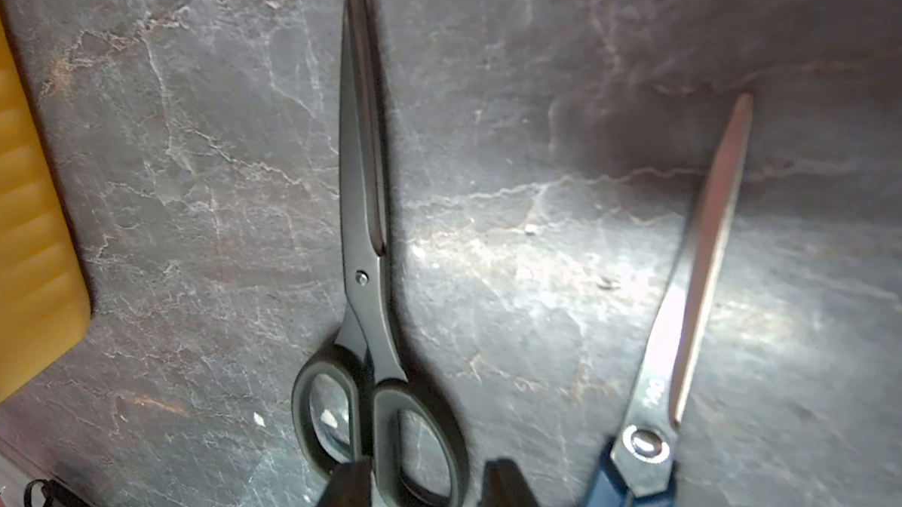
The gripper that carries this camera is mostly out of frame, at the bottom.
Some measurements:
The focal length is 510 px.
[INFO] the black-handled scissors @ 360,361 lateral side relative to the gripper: Left.
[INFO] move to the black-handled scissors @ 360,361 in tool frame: Left 0.021 m, down 0.033 m and forward 0.070 m.
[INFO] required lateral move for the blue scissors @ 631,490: Right.
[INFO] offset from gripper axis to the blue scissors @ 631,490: Right 0.058 m and down 0.039 m.
